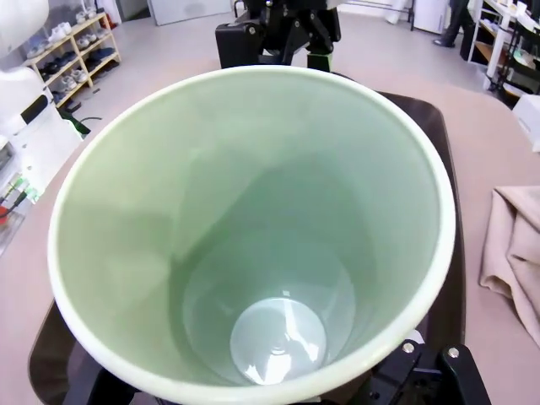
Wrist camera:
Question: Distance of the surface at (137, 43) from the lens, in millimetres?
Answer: 2917 mm

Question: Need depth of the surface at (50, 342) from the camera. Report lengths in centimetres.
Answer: 17.4 cm

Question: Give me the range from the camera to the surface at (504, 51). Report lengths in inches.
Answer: 64.4 in

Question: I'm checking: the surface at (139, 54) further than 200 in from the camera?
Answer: no

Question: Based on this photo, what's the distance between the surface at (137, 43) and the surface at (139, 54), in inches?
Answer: 17.4 in

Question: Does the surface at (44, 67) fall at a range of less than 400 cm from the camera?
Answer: yes

